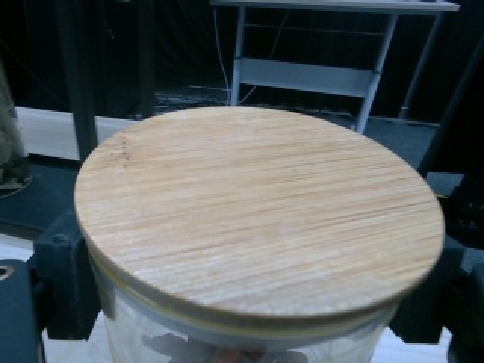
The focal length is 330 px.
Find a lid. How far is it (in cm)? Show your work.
Pixel: (262, 223)
Endpoints: (78, 211), (442, 224)
Size in pixels = √((442 − 78)² + (224 − 211)²) = 364 px
Real size ≈ 7.8 cm
Distance = focal length × real size ÷ size in pixels = 330 × 7.8 ÷ 364 = 7.1 cm
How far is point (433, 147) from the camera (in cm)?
111.1
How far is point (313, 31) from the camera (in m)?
1.81
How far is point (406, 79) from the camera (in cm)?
190.0
